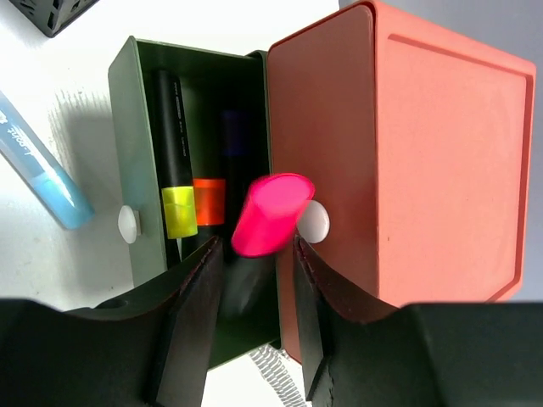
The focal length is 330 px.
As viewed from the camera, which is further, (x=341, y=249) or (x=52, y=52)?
(x=52, y=52)

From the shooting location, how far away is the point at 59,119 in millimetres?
251

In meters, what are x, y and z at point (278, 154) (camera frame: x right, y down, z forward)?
(0.004, -0.030, 0.184)

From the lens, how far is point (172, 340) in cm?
7.2

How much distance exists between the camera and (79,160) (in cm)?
26.2

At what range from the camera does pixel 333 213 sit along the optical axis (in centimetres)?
15.7

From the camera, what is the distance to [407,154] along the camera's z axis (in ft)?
0.500

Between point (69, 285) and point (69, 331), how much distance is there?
0.268 meters

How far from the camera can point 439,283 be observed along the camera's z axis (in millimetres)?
185

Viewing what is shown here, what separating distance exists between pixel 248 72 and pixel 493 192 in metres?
0.183

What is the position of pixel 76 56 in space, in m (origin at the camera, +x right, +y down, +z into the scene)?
(-0.151, -0.118, 0.254)

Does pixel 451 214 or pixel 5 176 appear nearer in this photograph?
pixel 451 214

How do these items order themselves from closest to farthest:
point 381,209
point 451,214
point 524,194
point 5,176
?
point 381,209 → point 451,214 → point 5,176 → point 524,194

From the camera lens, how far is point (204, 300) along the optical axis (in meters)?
0.104

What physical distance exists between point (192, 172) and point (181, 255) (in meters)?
0.056

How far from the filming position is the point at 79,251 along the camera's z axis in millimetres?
268

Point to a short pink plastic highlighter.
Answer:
(270, 212)
